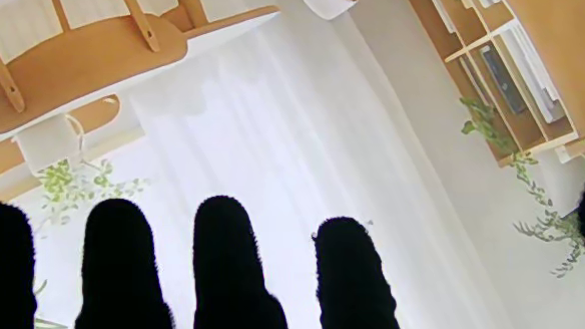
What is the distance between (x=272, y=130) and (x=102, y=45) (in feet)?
0.523

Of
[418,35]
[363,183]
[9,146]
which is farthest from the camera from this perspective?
[418,35]

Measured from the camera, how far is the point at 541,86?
559mm

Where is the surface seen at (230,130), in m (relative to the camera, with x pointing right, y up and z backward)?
(-0.052, 0.029, -0.461)

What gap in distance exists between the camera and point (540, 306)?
511 millimetres

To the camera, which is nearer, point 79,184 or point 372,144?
point 79,184

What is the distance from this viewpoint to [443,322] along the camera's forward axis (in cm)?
48.1

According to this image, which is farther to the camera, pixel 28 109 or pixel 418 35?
pixel 418 35

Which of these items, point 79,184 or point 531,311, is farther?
point 531,311

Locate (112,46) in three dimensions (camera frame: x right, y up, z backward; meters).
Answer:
(-0.150, 0.099, -0.449)

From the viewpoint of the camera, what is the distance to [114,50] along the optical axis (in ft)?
1.471

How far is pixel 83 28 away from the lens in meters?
0.448

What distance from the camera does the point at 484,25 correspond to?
21.89 inches

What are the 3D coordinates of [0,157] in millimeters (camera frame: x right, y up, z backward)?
(-227, 5, -419)

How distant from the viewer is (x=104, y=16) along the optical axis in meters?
0.455

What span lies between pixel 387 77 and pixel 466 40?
10.1 centimetres

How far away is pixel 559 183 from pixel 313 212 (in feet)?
0.839

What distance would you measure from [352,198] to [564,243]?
0.717ft

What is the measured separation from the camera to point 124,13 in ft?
1.504

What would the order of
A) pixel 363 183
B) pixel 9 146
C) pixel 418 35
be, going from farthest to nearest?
pixel 418 35, pixel 363 183, pixel 9 146

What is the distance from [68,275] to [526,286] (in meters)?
0.394

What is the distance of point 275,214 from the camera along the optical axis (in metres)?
0.458

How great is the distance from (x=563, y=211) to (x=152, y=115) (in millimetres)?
397
